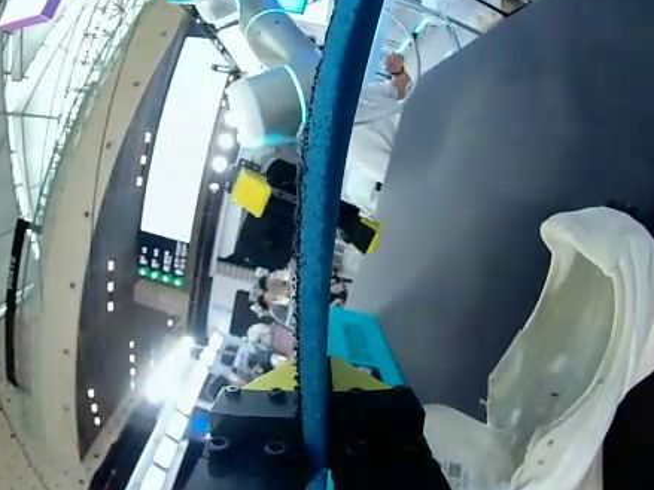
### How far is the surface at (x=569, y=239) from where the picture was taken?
Estimated at 125 mm.

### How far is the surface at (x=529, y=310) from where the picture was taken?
Estimated at 269 mm.

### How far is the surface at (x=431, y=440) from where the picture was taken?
Estimated at 151 mm.

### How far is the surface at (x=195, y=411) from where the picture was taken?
Estimated at 5586 mm.

